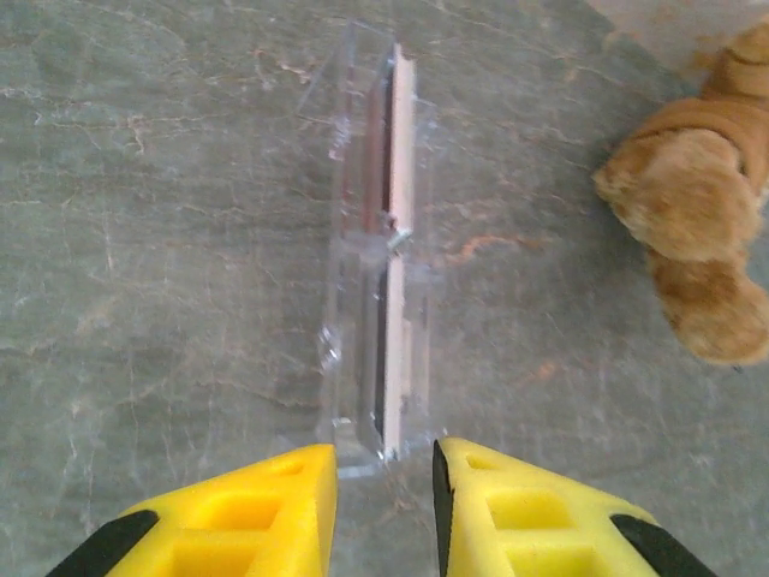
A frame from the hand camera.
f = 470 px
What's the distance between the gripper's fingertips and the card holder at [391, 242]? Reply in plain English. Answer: Distance from the claw tips to the card holder at [391, 242] is estimated at 5.2 inches.
